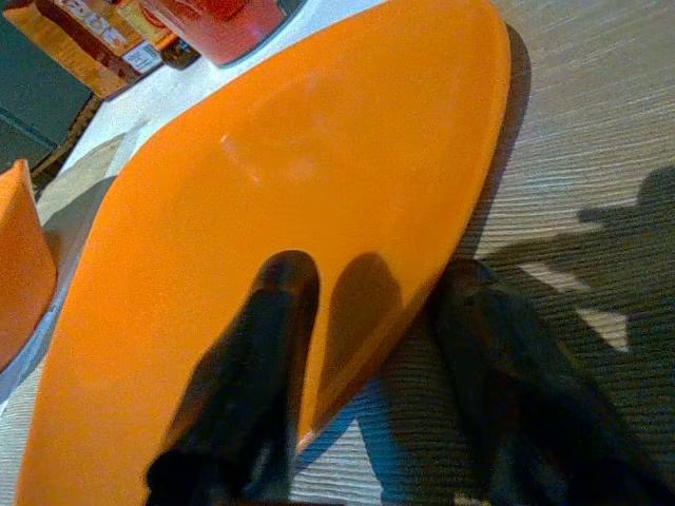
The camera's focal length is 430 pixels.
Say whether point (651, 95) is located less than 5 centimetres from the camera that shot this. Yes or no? no
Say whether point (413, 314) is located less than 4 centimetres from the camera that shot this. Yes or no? no
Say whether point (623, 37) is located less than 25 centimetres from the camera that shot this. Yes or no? yes
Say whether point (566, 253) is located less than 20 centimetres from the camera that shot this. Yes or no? yes
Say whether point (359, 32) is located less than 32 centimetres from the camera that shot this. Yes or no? yes
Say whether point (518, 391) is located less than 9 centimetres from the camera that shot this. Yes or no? yes
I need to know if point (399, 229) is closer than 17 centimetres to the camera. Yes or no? yes
